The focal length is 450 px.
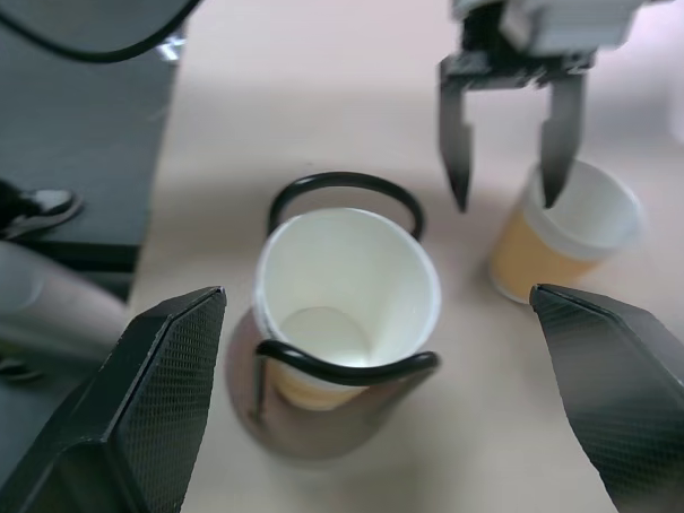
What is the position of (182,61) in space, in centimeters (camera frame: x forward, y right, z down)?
(39.6, -14.3, -17.5)

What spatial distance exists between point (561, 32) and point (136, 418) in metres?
0.199

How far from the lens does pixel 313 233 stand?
0.207 metres

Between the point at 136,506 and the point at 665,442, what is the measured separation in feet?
0.243

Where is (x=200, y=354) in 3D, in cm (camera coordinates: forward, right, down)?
(8.5, -2.7, 1.9)

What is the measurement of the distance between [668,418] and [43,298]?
1.686 feet

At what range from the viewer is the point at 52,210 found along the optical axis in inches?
41.51

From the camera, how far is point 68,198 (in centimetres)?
107.9

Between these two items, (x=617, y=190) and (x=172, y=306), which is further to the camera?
(x=617, y=190)

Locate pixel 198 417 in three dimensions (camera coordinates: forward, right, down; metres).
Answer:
(0.082, -0.027, 0.030)

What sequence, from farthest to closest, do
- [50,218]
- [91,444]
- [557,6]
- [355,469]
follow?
[50,218]
[355,469]
[557,6]
[91,444]

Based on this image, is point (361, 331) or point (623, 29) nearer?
point (623, 29)

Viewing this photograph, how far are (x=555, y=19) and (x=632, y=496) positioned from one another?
171mm

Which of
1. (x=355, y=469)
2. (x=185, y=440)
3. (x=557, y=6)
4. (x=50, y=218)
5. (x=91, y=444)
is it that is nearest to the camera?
(x=91, y=444)

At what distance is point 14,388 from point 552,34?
1.086 m

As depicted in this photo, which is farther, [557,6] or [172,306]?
[557,6]

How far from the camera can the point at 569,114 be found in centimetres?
24.1

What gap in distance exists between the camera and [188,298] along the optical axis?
89 mm

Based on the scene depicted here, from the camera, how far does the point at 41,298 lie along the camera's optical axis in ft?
1.443

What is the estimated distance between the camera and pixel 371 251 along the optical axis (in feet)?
0.709

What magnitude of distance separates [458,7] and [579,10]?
76mm

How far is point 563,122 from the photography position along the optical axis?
0.245 metres

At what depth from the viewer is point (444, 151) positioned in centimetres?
26.6
